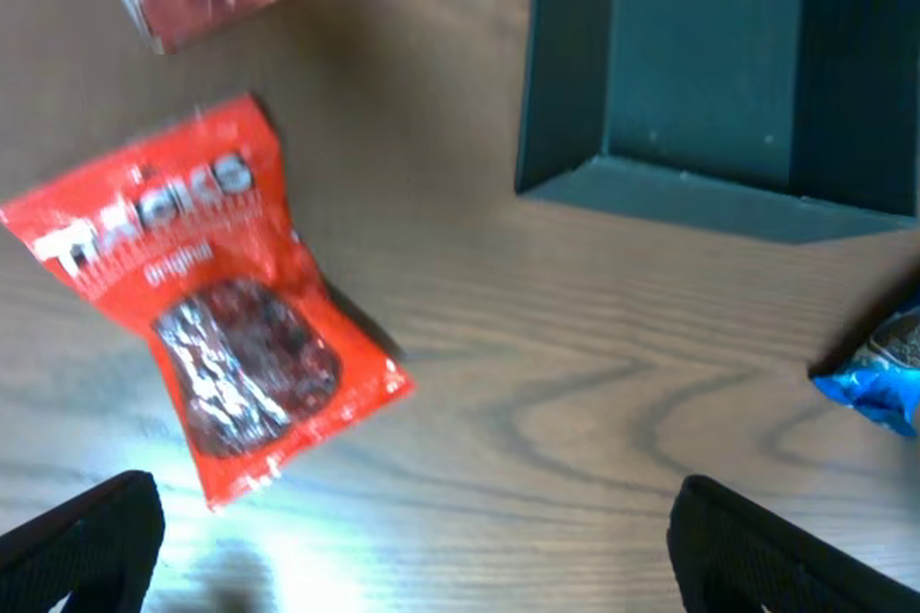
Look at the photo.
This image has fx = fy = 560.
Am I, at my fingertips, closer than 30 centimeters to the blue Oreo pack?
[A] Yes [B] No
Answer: B
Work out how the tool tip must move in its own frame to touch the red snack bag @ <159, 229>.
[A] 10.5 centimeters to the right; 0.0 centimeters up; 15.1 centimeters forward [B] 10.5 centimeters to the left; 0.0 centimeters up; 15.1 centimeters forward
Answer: B
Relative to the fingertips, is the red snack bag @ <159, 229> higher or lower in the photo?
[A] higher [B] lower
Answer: A
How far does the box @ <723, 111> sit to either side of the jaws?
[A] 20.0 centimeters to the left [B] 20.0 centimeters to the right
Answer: B
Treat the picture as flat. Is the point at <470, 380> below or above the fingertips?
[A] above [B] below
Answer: A
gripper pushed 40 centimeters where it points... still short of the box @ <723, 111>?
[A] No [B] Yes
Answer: A
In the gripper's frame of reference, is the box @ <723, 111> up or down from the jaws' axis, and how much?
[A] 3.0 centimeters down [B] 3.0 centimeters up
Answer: B
